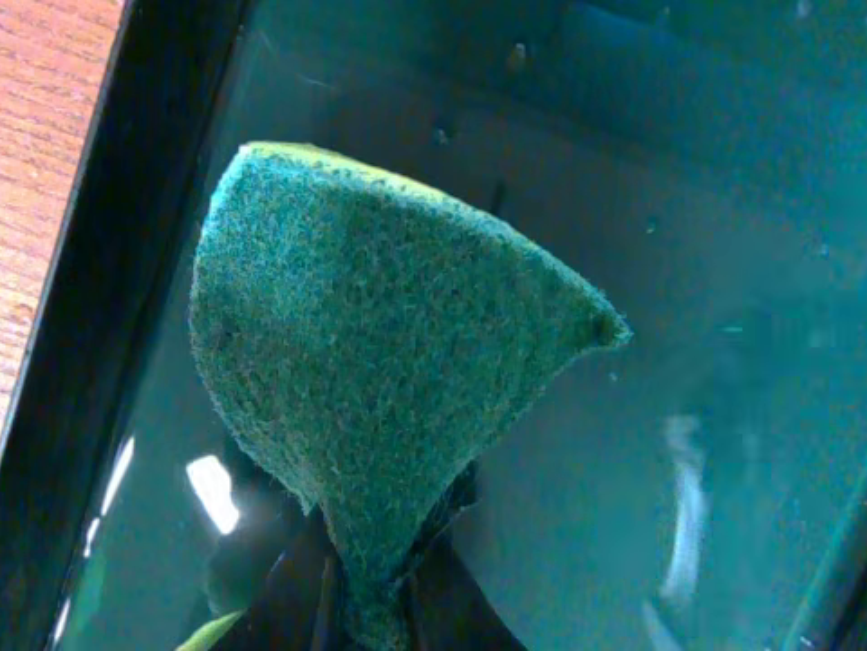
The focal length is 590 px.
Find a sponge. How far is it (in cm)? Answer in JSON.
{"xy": [367, 346], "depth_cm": 8.2}
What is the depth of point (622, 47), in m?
0.127
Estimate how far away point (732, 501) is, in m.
0.138
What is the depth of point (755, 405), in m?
0.136
